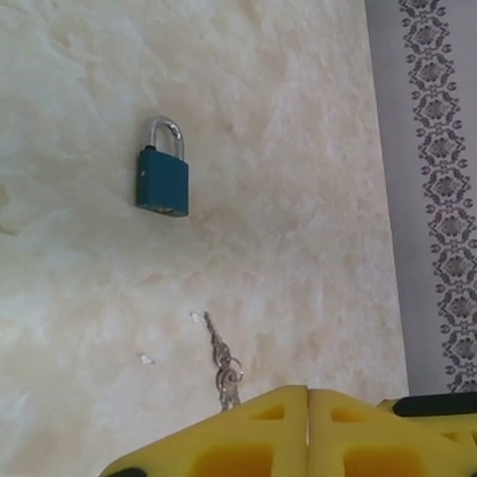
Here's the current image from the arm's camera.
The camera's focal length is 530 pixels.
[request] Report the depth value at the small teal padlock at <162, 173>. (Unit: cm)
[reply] 32.2 cm
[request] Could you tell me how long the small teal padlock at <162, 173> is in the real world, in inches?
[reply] 2.5 in
